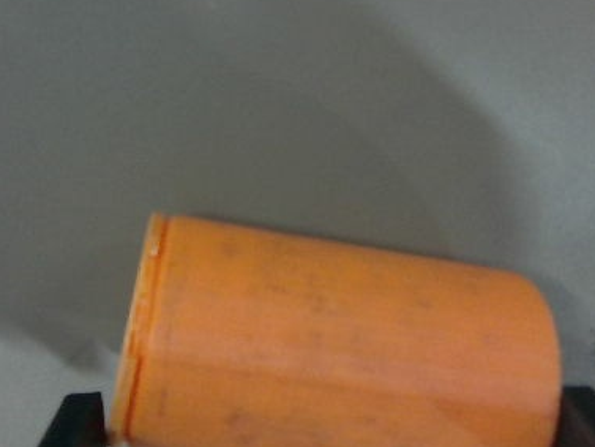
how far is the hand from the smooth orange plastic cylinder at the finger tips
I need it in centimeters. Answer in JSON.
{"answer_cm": 3.4}
